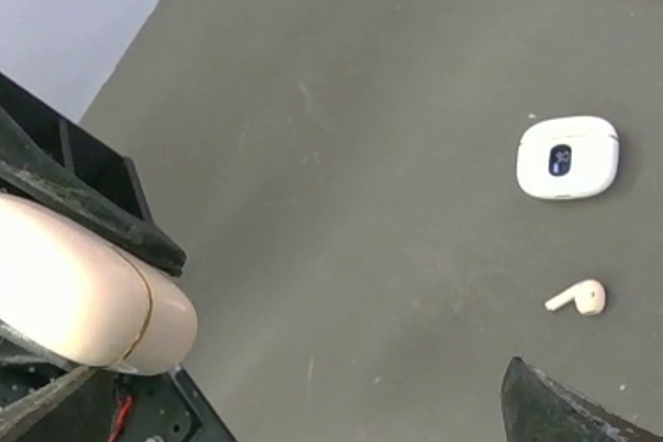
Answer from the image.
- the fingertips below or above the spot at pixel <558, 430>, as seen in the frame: above
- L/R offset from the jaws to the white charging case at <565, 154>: right 13.4 centimetres
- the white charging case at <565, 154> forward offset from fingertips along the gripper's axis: 21.3 centimetres
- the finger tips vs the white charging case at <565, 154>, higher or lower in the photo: lower
